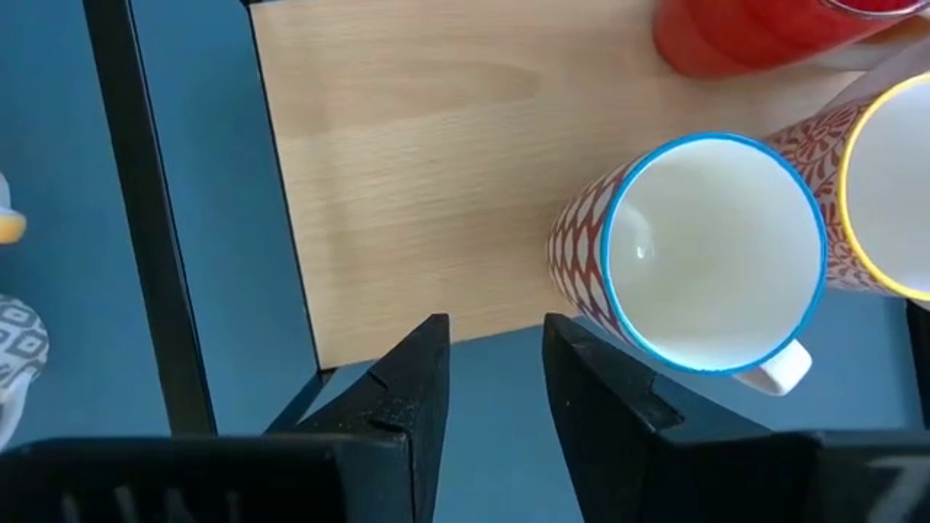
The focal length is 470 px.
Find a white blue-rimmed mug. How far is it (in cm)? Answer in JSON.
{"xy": [741, 231], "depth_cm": 17.6}
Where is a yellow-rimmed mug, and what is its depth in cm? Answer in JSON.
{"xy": [858, 150], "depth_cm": 17.1}
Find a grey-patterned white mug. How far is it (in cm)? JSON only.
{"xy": [23, 336], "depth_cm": 26.0}
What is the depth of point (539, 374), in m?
0.312
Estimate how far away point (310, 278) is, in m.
0.252
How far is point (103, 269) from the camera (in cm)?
28.2
